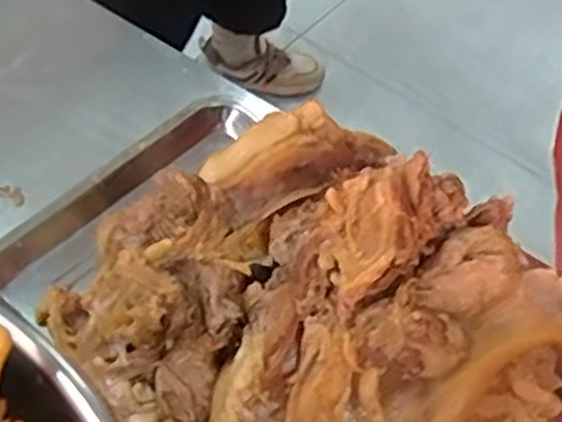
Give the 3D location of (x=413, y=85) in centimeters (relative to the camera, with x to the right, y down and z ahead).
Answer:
(30.6, -28.7, 186.2)

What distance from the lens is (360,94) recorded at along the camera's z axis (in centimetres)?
181.6

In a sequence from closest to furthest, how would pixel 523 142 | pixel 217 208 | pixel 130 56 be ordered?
pixel 217 208, pixel 130 56, pixel 523 142

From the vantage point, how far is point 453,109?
183.3 cm

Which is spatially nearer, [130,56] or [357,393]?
[357,393]

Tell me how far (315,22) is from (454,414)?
159.9 cm

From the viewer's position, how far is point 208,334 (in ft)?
1.39

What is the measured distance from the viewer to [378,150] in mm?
491

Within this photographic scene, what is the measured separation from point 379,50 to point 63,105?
1.35m

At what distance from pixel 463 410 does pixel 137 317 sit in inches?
6.77

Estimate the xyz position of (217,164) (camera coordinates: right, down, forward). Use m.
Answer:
(-0.038, -0.027, 0.461)

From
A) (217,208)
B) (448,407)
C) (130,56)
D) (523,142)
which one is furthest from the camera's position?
(523,142)

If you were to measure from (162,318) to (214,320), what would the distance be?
0.03 meters

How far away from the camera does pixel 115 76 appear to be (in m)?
0.66

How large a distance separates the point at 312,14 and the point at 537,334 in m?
1.58

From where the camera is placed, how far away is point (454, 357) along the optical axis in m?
0.40

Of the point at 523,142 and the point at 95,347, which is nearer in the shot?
the point at 95,347

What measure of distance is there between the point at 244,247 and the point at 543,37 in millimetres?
1722

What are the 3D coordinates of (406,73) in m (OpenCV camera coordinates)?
(0.292, -0.319, 1.886)

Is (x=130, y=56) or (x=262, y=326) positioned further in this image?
(x=130, y=56)

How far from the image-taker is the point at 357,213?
399 mm

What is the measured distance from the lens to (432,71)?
6.236ft

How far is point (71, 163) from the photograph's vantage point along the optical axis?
595 mm
